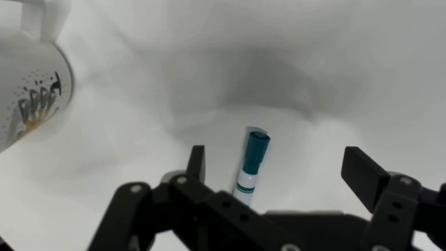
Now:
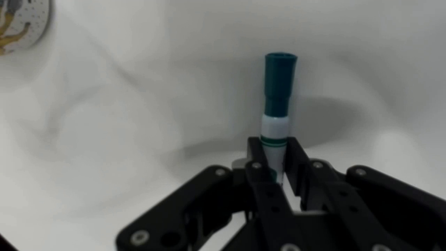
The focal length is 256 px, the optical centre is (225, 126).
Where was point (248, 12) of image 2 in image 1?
[217, 107]
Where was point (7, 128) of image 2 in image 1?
[27, 170]
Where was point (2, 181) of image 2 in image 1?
[19, 208]
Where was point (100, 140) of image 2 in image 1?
[102, 183]
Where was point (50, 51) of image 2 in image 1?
[68, 120]
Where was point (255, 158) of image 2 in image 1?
on the gripper
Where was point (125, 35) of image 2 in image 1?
[127, 114]
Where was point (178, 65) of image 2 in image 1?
[166, 136]
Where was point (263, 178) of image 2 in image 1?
on the gripper
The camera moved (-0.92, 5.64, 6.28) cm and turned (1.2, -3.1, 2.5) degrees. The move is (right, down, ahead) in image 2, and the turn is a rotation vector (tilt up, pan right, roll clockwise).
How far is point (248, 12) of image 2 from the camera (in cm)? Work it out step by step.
Match in image 1: (217, 107)
Lens distortion: small
Without the rotation = (217, 107) rotated by (-1.2, 3.1, -2.5) degrees = (230, 112)
Shift in y = 112 - 12 = 100 px
Pixels from centre = 112 - 126 = -14 px
Depth = (focal length * move down - pixels from centre * move ahead) / shift = (256 * 5.64 - (-14) * 6.28) / 100 = (1443.84 - (-87.92)) / 100 = 1531.76 / 100 = 15.3 cm
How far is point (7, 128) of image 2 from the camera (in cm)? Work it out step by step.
Match in image 1: (27, 170)
Lens distortion: small
Without the rotation = (27, 170) rotated by (-1.2, 3.1, -2.5) degrees = (50, 182)
Shift in y = 182 - 128 = 54 px
Pixels from centre = 182 - 126 = 56 px
Depth = (focal length * move down - pixels from centre * move ahead) / shift = (256 * 5.64 - 56 * 6.28) / 54 = (1443.84 - 351.68) / 54 = 1092.16 / 54 = 20.2 cm
